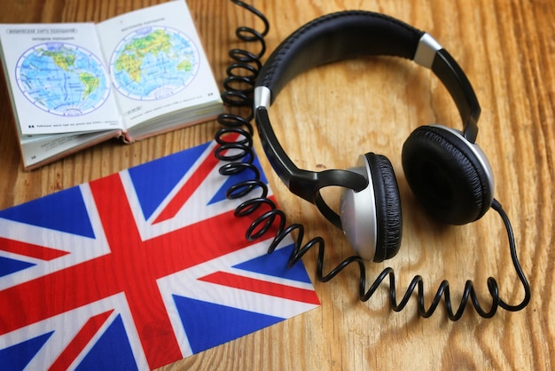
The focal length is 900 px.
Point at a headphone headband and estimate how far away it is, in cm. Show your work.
Pixel: (340, 48)
Opposite edges: (260, 133), (433, 39)
Apparent size = √((433 − 260)² + (133 − 39)²) = 197 px
Real size ≈ 15.8 cm
Depth = focal length × real size / apparent size = 900 × 15.8 / 197 = 72.2 cm
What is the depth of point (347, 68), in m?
0.770
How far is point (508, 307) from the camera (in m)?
0.664
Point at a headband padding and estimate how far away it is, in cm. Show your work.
Pixel: (338, 44)
Opposite edges: (261, 69), (412, 27)
Apparent size = √((412 − 261)² + (69 − 27)²) = 157 px
Real size ≈ 12.7 cm
Depth = focal length × real size / apparent size = 900 × 12.7 / 157 = 72.8 cm
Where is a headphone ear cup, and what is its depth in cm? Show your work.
Pixel: (373, 210)
Opposite edges: (373, 153), (373, 260)
Apparent size = 260 − 153 = 107 px
Real size ≈ 7.5 cm
Depth = focal length × real size / apparent size = 900 × 7.5 / 107 = 63.1 cm
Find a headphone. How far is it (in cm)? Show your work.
Pixel: (374, 176)
Opposite edges: (305, 25), (450, 224)
Apparent size = √((450 − 305)² + (224 − 25)²) = 246 px
Real size ≈ 18.2 cm
Depth = focal length × real size / apparent size = 900 × 18.2 / 246 = 66.6 cm
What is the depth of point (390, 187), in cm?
63.3
